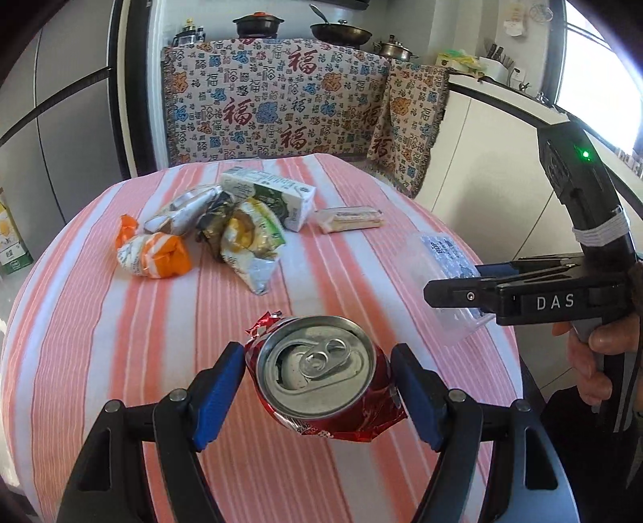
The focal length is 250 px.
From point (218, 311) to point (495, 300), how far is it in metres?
0.198

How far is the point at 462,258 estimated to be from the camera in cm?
17.7

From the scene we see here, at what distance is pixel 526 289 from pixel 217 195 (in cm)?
27.5

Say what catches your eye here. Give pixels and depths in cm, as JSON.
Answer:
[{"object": "wrapped bar", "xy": [348, 219], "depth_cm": 28.4}, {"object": "orange wrapper", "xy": [153, 258], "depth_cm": 19.2}, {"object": "milk carton", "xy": [273, 197], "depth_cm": 26.5}, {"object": "patterned cloth", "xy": [281, 101], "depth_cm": 79.5}, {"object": "white counter", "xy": [502, 133], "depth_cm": 51.1}, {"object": "crushed red soda can", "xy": [318, 378], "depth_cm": 9.8}]

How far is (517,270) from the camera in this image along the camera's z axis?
15.1cm

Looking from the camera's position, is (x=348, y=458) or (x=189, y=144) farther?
(x=189, y=144)

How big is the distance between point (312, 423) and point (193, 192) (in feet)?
0.870

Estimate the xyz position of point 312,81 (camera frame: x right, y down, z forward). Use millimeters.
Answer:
(-16, -788, 764)

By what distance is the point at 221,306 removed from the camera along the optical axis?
199mm

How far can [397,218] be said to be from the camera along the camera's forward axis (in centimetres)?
32.8

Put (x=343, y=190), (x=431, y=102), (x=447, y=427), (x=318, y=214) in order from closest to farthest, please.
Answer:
(x=447, y=427)
(x=318, y=214)
(x=343, y=190)
(x=431, y=102)

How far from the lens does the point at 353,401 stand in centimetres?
8.9

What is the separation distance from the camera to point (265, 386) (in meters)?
0.094

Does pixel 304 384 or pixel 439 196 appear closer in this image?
pixel 304 384

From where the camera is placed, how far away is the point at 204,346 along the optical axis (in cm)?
17.2

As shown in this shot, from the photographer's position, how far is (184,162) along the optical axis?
843mm

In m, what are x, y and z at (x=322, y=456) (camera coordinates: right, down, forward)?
(0.004, 0.116, 0.129)

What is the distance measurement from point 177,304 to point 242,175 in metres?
0.168
